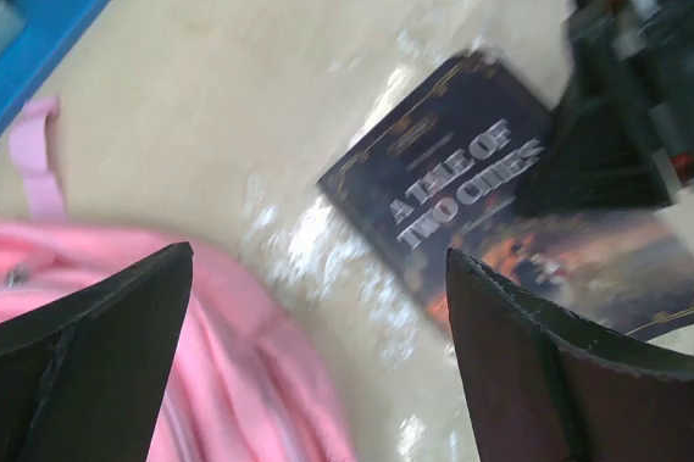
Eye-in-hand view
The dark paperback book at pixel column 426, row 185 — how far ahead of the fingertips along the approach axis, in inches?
Estimated 5 in.
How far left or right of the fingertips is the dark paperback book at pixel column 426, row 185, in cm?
6 cm right or so.
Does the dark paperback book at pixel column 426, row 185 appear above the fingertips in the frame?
Yes.
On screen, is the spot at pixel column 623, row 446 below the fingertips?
Yes.
